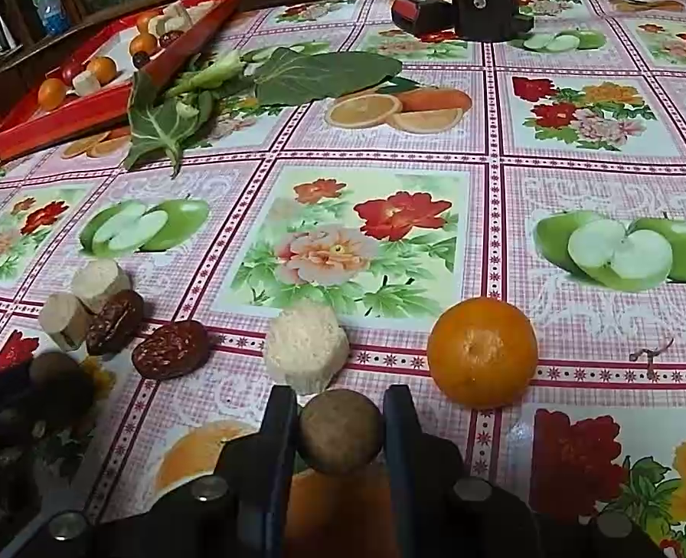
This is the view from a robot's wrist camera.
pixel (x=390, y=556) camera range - 0.112 meters
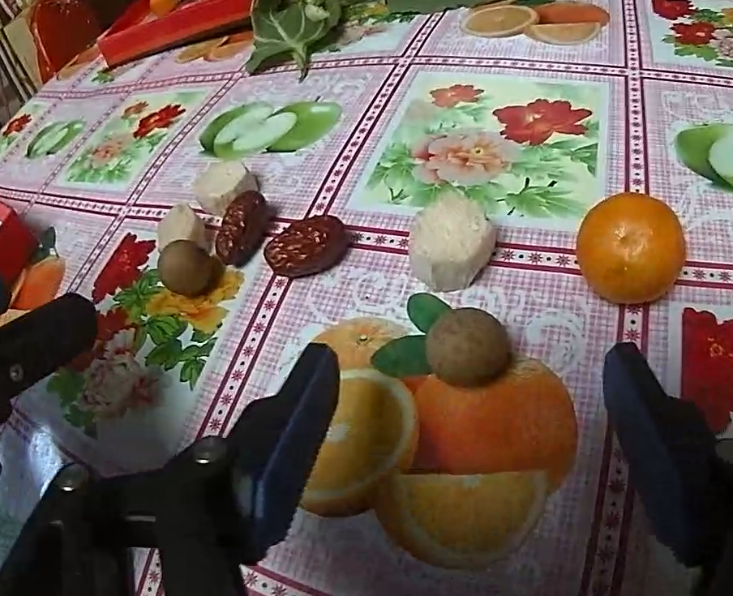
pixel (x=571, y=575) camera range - 0.102 meters
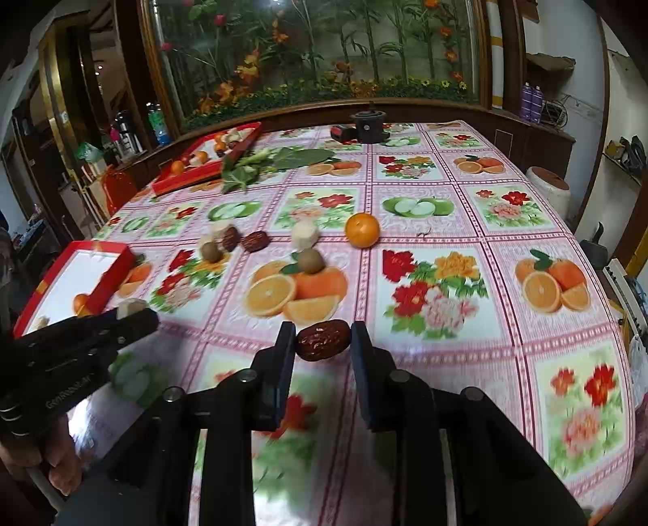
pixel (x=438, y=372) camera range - 0.138 meters
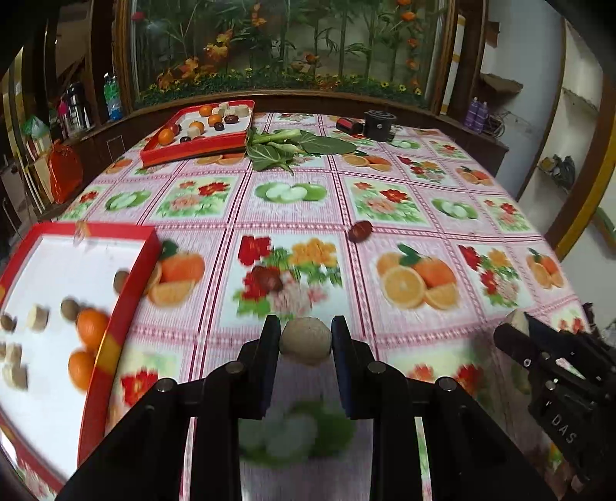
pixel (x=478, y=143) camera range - 1.013 meters
